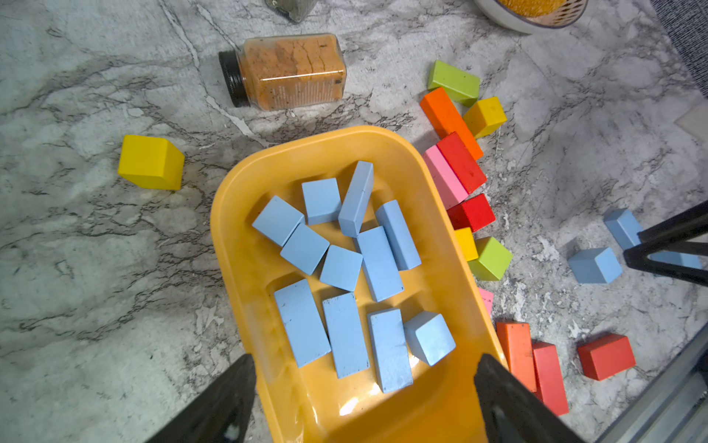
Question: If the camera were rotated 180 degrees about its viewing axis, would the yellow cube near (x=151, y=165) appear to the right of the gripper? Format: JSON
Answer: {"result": "yes"}

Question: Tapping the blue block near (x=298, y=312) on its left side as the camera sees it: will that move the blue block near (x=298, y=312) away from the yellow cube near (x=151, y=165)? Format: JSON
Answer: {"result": "yes"}

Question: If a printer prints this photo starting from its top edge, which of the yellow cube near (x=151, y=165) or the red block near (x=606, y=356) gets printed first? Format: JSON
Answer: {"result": "the yellow cube"}

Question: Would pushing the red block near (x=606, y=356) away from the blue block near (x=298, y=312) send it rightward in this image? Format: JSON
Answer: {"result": "yes"}

